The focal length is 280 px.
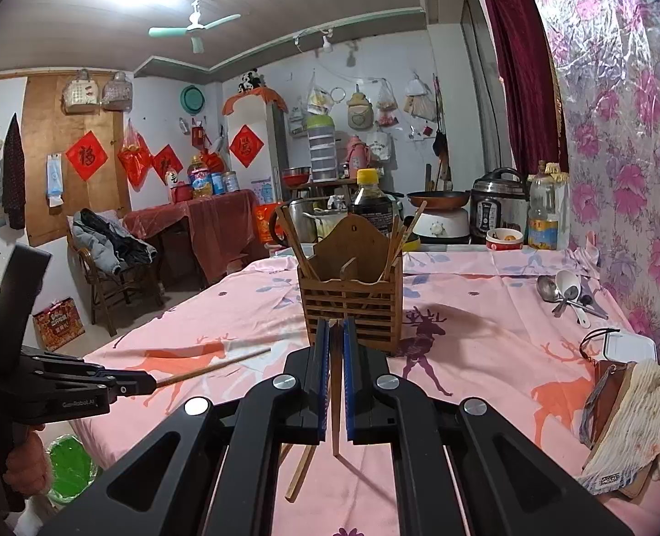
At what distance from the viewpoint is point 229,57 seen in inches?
85.77

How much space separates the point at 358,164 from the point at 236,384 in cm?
215.3

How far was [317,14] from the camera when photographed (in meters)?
1.62

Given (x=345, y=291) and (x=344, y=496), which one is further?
(x=345, y=291)

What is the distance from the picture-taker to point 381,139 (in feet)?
7.67

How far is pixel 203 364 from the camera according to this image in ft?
1.33

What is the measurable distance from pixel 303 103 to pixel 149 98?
1657 millimetres

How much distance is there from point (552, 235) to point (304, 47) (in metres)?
2.75

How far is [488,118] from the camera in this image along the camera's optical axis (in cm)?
183.1

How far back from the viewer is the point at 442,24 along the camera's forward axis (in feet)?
5.32

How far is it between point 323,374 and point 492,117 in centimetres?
254.6

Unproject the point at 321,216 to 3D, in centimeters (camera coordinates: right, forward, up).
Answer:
(-3.5, 116.3, 21.7)

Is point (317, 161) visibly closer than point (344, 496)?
No

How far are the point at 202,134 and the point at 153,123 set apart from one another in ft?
2.27

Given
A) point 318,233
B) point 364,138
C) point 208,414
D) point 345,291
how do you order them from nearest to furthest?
1. point 208,414
2. point 345,291
3. point 318,233
4. point 364,138

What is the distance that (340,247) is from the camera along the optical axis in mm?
438

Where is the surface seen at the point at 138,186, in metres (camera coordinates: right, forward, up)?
(-1.836, 2.148, 0.752)

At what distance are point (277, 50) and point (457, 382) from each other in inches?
120.84

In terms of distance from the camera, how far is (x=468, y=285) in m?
0.56

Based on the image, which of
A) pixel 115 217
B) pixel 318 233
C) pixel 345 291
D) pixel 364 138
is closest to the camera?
pixel 345 291

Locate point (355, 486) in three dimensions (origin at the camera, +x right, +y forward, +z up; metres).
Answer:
(0.022, 0.199, -0.200)

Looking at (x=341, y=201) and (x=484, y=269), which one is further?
(x=341, y=201)

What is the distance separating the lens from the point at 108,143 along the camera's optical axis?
5.723 ft
